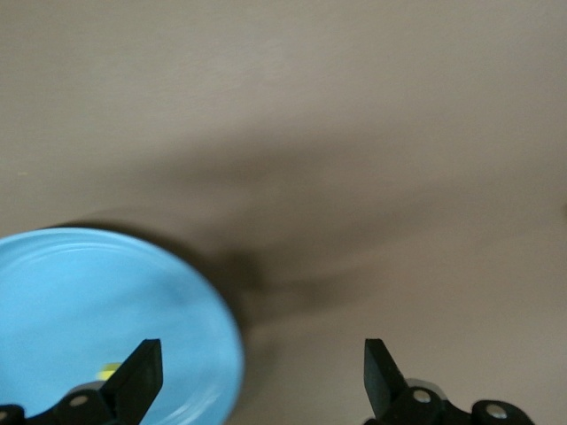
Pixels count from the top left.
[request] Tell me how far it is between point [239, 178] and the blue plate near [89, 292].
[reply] 12.5 centimetres
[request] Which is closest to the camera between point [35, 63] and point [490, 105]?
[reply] Point [35, 63]
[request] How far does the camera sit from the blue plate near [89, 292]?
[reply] 22.6 centimetres
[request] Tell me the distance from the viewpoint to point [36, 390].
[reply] 24.0 centimetres
